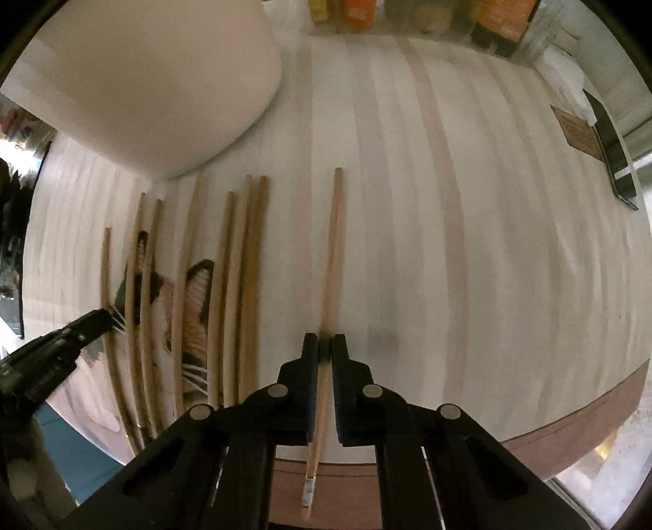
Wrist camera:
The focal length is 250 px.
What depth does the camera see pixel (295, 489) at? 13.0 cm
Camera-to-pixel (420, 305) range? 12.9 cm
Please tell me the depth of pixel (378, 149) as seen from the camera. 13.4 cm
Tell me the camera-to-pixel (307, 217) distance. 13.7 cm
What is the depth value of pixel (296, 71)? 14.2 cm
